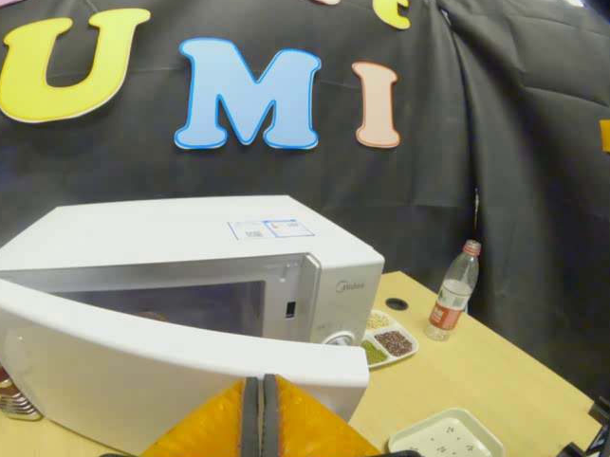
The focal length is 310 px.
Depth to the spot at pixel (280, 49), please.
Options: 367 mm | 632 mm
632 mm
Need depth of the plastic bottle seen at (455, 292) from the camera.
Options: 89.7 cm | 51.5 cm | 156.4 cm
51.5 cm
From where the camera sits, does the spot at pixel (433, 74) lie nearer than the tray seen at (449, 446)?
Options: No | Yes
No
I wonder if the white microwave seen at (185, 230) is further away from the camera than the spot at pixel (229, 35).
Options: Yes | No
No
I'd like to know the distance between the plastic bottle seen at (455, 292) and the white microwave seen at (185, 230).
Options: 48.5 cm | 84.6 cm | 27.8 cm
48.5 cm
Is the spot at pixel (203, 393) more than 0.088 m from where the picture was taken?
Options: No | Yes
Yes
